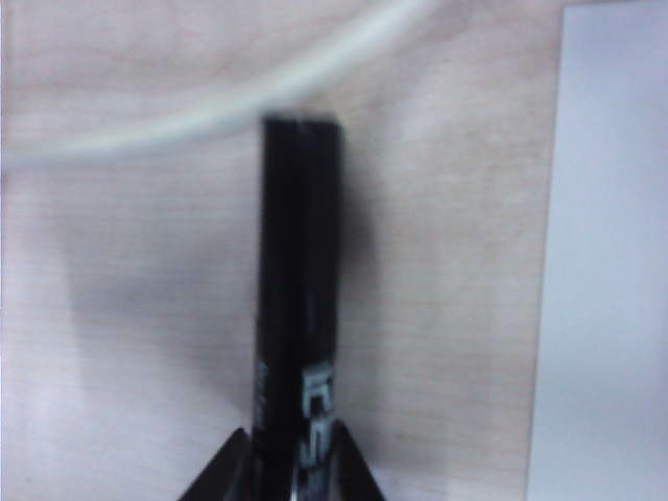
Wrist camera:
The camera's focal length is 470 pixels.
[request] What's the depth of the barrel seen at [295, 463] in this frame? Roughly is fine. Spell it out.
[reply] nine centimetres
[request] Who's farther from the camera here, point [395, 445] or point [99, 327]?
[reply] point [99, 327]
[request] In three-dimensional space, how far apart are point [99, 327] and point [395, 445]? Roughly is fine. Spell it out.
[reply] eight centimetres
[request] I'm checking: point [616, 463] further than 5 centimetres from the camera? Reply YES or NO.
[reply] YES
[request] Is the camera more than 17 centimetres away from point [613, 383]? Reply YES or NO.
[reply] NO
